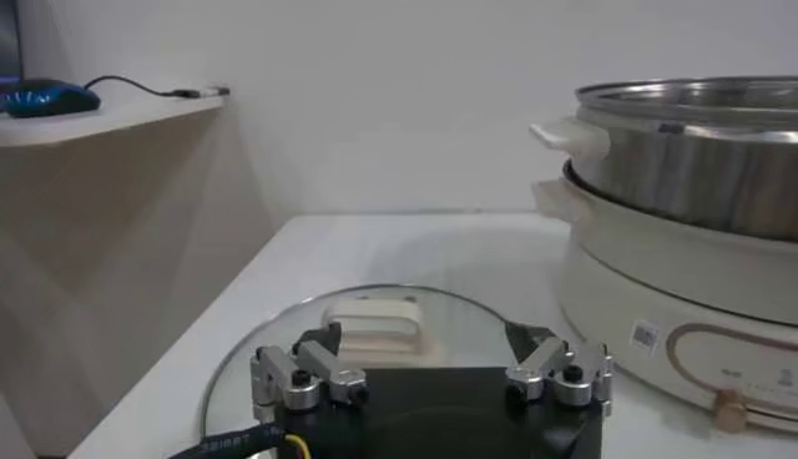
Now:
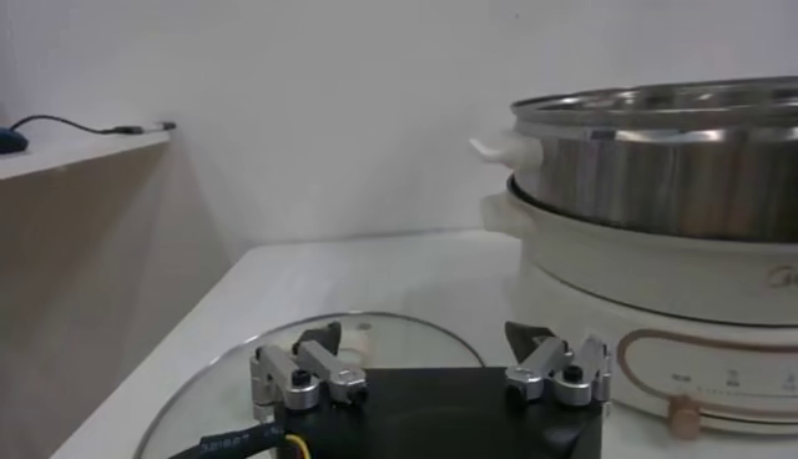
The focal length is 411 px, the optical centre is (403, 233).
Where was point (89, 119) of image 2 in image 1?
[151, 77]
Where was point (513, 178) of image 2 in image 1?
[569, 164]
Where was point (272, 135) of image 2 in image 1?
[322, 106]
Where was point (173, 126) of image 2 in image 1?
[227, 92]
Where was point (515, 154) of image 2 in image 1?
[580, 142]
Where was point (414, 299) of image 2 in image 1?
[456, 277]
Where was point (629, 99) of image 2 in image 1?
[697, 90]
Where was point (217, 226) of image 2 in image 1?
[264, 193]
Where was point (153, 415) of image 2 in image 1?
[215, 366]
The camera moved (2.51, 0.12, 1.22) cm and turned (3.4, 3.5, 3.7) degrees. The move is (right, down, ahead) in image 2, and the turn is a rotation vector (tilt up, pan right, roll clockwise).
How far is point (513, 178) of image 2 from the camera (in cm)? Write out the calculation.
In image 1: (569, 164)
Lens distortion: small
With the camera's turn undone = (569, 164) rotated by (-3.4, -3.5, -3.7) degrees = (535, 181)
Disparity in x = 535 - 513 = 22 px
Pixels from centre = 535 - 403 = 132 px
Depth = (focal length * move right - pixels from centre * move ahead) / disparity = (411 * 2.51 - 132 * 1.22) / 22 = (1031.61 - 161.04) / 22 = 870.57 / 22 = 39.6 cm
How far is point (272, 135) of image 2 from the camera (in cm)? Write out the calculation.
In image 1: (322, 106)
Lens distortion: small
With the camera's turn undone = (322, 106) rotated by (-3.4, -3.5, -3.7) degrees = (290, 137)
Disparity in x = 290 - 272 = 18 px
Pixels from centre = 290 - 403 = -113 px
Depth = (focal length * move right - pixels from centre * move ahead) / disparity = (411 * 2.51 - (-113) * 1.22) / 18 = (1031.61 - (-137.86)) / 18 = 1169.47 / 18 = 65.0 cm
